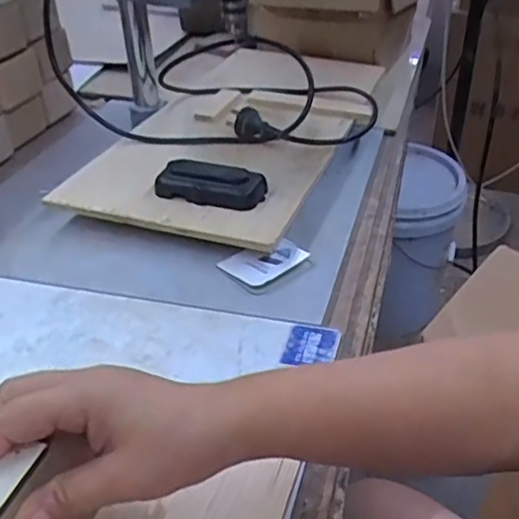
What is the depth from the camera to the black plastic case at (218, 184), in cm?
63.1
